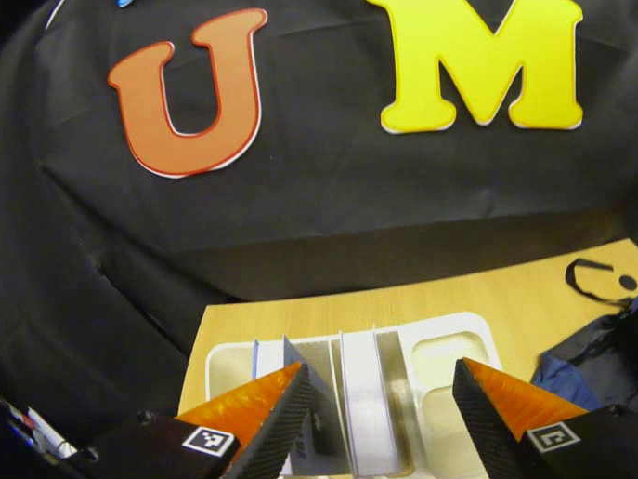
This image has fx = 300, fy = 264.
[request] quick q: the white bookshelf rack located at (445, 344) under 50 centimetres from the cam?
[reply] Yes
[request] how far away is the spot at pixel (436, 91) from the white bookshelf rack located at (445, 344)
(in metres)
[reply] Around 0.375 metres
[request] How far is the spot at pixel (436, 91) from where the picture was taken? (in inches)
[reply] Around 13.4 inches
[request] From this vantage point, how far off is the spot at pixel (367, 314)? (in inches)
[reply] Around 23.1 inches
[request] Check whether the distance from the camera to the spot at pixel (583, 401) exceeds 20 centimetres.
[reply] Yes
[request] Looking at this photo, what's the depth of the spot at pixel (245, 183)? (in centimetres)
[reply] Around 47.7 centimetres
